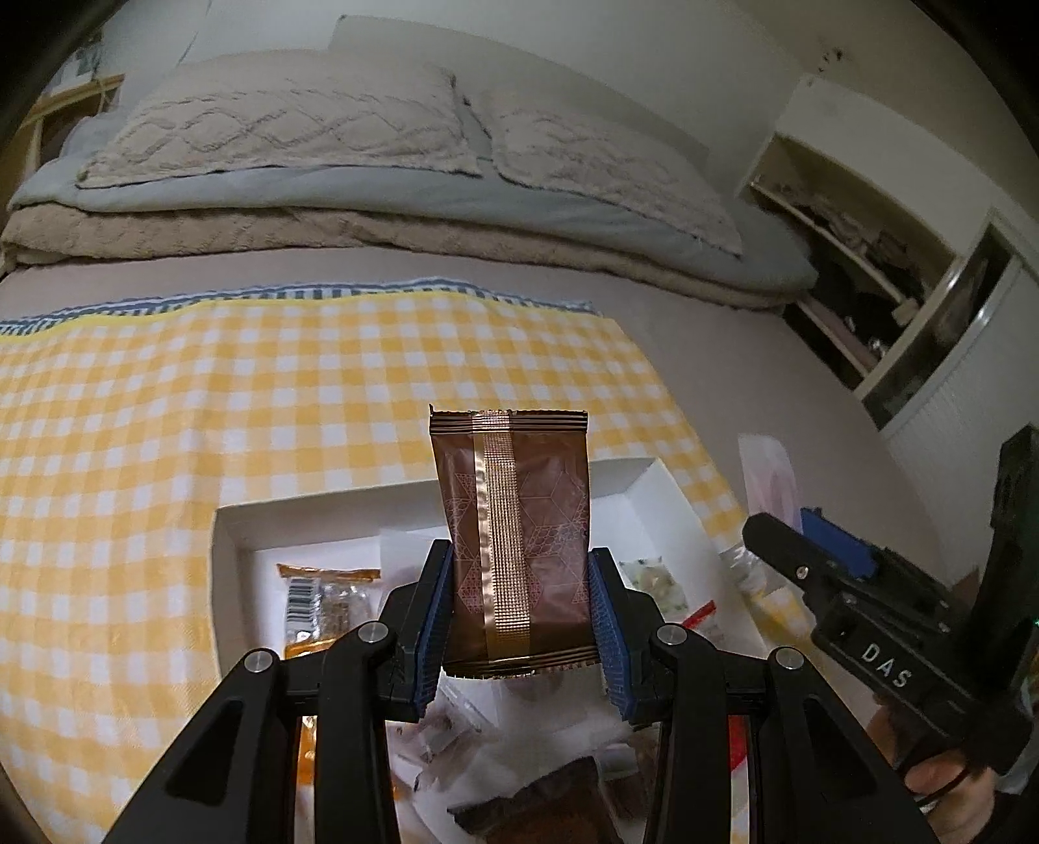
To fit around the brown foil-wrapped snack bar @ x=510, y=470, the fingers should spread 0.04m.
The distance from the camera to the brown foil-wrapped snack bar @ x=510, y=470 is 0.12m.
